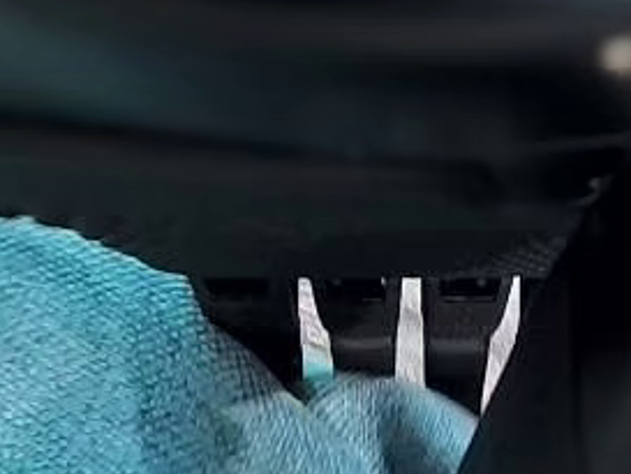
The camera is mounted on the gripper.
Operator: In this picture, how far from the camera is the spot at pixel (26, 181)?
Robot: 3.0 inches.
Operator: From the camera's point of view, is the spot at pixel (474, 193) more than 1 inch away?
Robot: Yes.
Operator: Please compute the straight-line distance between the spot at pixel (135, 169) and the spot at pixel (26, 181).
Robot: 0.5 inches.
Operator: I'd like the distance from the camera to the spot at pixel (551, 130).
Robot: 2.4 inches.
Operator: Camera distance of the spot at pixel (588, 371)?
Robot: 2.7 inches.
